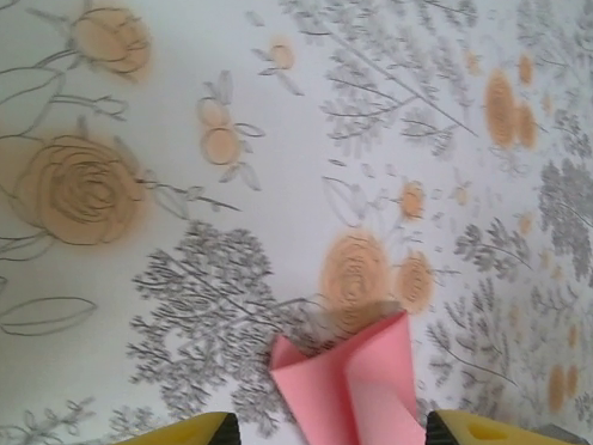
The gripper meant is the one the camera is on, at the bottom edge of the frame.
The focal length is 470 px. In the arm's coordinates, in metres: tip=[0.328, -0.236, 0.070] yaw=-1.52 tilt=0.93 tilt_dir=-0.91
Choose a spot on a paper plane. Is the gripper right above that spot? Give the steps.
Paper plane: pixel (356, 415)
Spot straight below the gripper: (183, 387)
Error right in the image ~ 0.063 m
Error up in the image ~ -0.020 m
Image right, in the arm's axes = (cos(yaw), sin(yaw)) = (cos(-1.52), sin(-1.52)) = (0.051, -0.999)
Image up, in the arm's axes = (-sin(yaw), cos(yaw)) = (0.999, 0.051)
Move = error right * image right + error up * image up = 0.063 * (0.051, -0.999) + (-0.020) * (0.999, 0.051) = (-0.017, -0.064) m
Target = tip + move = (0.328, -0.236) + (-0.017, -0.064) = (0.311, -0.300) m
Distance to move = sqrt((-0.017)**2 + (-0.064)**2) = 0.066 m
Lined up (within 0.02 m)? 0.066 >= 0.02, so no
